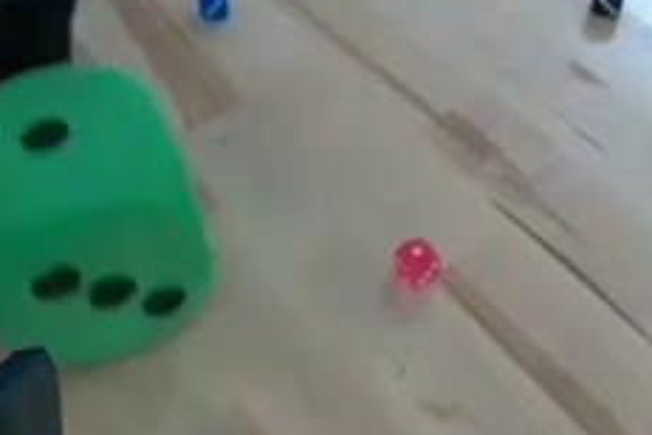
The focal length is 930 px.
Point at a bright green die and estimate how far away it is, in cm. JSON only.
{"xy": [77, 233], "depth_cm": 29.0}
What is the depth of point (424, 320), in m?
0.348
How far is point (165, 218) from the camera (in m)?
0.302
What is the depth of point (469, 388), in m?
0.329
